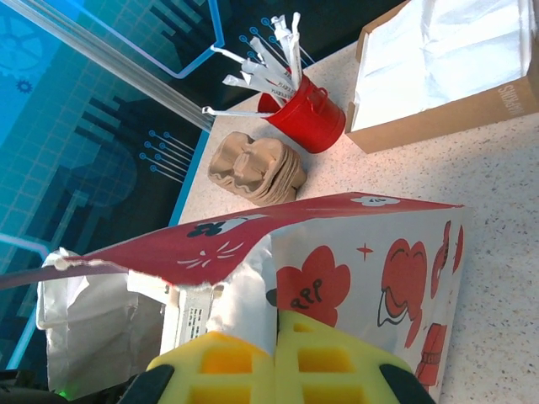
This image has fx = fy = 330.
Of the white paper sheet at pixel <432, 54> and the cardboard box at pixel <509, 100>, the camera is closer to the cardboard box.
